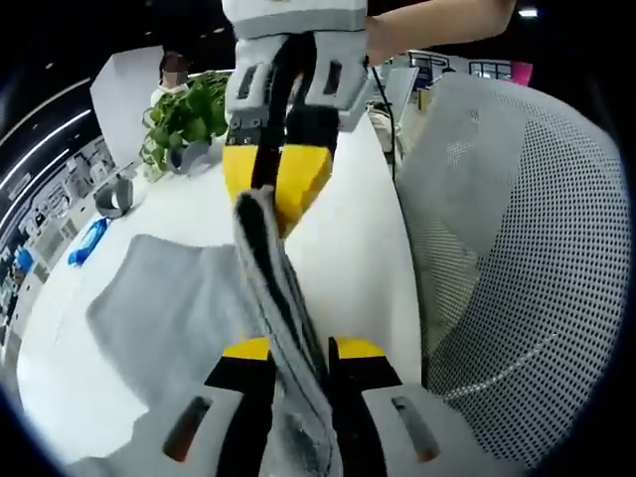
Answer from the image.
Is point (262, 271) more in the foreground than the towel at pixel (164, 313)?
Yes.
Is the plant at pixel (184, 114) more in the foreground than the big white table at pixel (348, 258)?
No.
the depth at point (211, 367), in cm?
13.4 cm.
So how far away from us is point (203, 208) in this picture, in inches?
13.0 in.
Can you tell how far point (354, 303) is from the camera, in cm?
16.5 cm.
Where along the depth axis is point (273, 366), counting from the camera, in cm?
8.5 cm.
